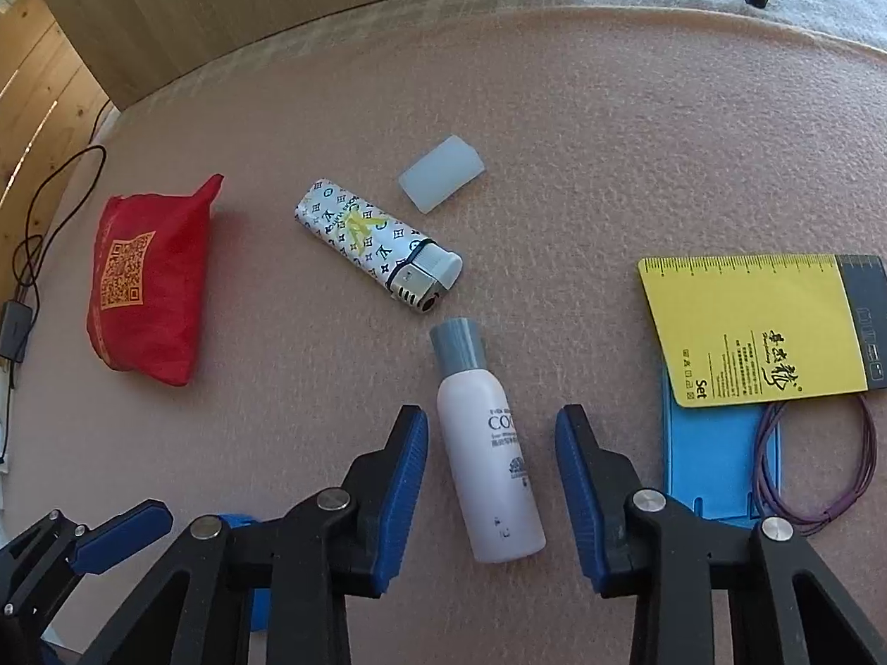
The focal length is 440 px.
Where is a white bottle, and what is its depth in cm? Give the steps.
Position in the image: (481, 441)
Edge pixels: (447, 448), (515, 430)
Size in the image = √((515 − 447)² + (448 − 430)²) = 70 px
True size ≈ 1.9 cm
Distance = focal length × true size / size in the image = 440 × 1.9 / 70 = 11.9 cm
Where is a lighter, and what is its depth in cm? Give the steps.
Position in the image: (395, 253)
Edge pixels: (361, 268), (392, 217)
Size in the image = √((392 − 361)² + (268 − 217)²) = 60 px
True size ≈ 2.1 cm
Distance = focal length × true size / size in the image = 440 × 2.1 / 60 = 15.4 cm
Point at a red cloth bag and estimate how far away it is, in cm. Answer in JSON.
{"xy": [153, 241], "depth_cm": 15.2}
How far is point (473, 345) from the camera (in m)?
0.127
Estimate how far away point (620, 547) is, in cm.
7.1
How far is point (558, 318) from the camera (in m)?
0.136
